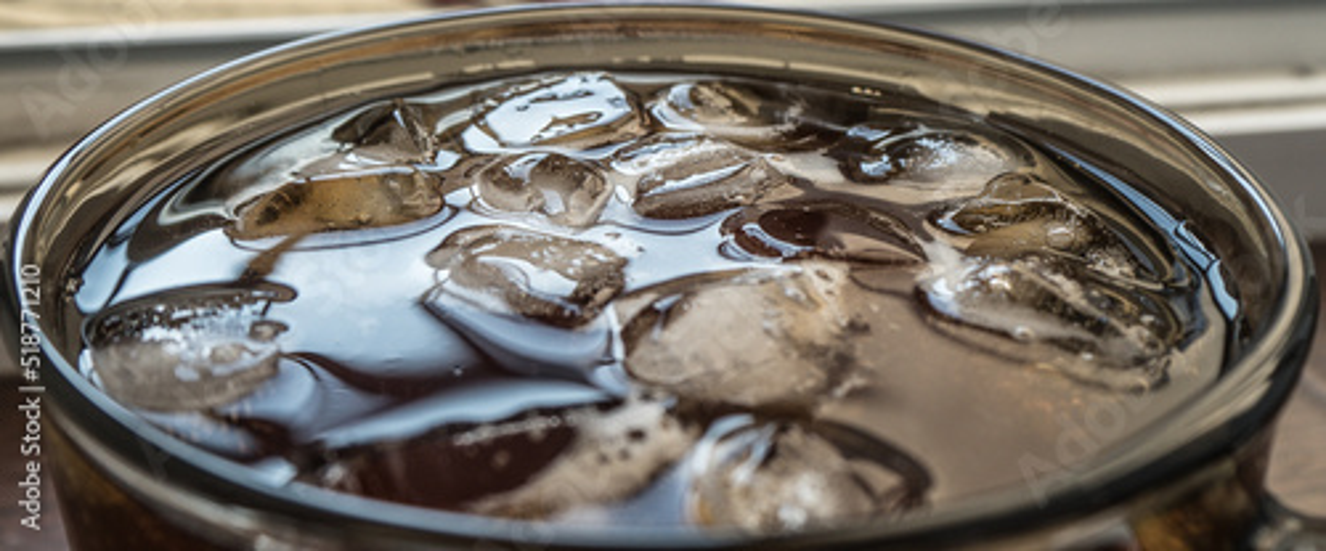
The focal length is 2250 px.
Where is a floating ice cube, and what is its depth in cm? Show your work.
Position in the image: (513, 456)
Edges: (303, 475), (693, 438)
Span in the image = sqrt((693 - 303)^2 + (475 - 438)^2) = 392 px
Physical span: about 2.7 cm
Distance = focal length * physical span / span in the image = 2250 * 2.7 / 392 = 15.5 cm
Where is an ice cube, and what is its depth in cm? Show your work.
Position in the image: (1056, 316)
Edges: (926, 274), (1170, 348)
Span in the image = sqrt((1170 - 926)^2 + (348 - 274)^2) = 255 px
Physical span: about 2.0 cm
Distance = focal length * physical span / span in the image = 2250 * 2.0 / 255 = 17.6 cm
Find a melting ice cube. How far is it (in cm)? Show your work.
Position in the image: (749, 340)
Edges: (627, 353), (857, 327)
Span in the image = sqrt((857 - 627)^2 + (353 - 327)^2) = 231 px
Physical span: about 1.8 cm
Distance = focal length * physical span / span in the image = 2250 * 1.8 / 231 = 17.5 cm
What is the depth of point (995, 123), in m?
0.22
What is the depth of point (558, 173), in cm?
20.3
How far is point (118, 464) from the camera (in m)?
0.14
